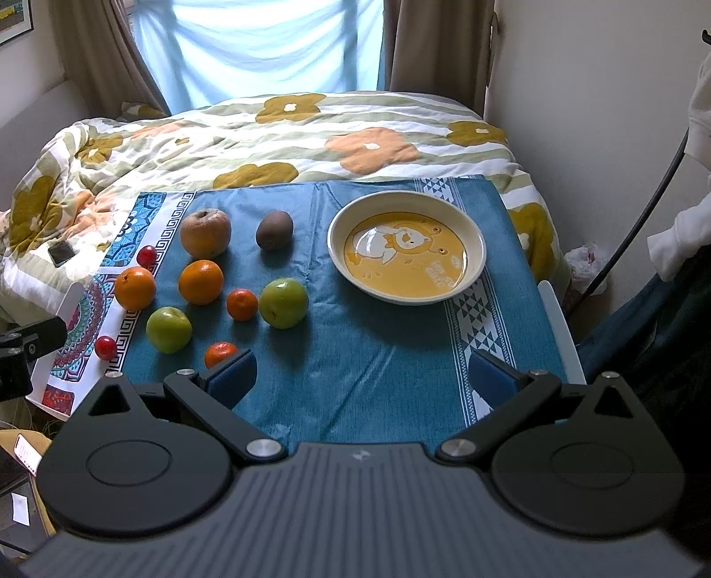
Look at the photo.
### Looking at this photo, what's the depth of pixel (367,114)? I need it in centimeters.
About 111.7 centimeters

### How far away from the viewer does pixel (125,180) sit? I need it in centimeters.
About 92.0 centimeters

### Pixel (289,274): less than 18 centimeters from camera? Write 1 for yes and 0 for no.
0

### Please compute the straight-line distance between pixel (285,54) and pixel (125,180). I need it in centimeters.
About 98.4 centimeters

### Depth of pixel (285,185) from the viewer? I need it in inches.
About 20.9 inches

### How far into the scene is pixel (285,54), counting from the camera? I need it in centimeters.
About 135.0 centimeters

